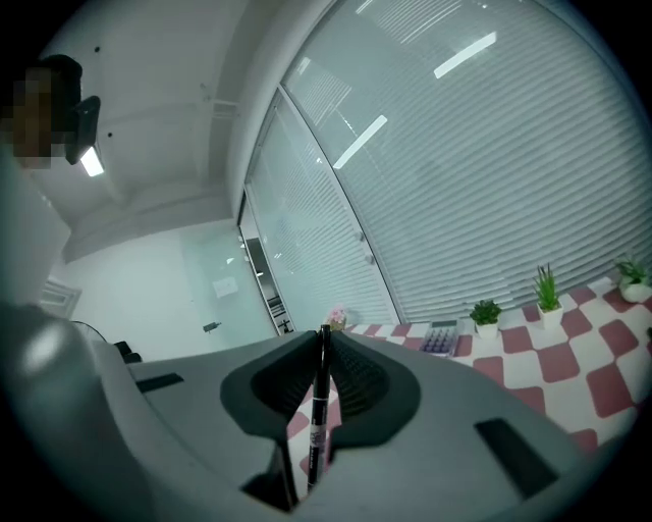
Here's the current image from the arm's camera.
How far would I have to move to get from the surface at 226,131 to the surface at 297,260 in a straight line?
1. 460 centimeters
2. 226 centimeters
2
From the camera, how far is the surface at 227,214?
1. 216 centimeters
2. 73 centimeters
3. 43 centimeters
4. 126 centimeters
1
Measure how far the surface at 309,303 and the surface at 330,193 are from each other.
1. 113 centimeters
2. 71 centimeters
2
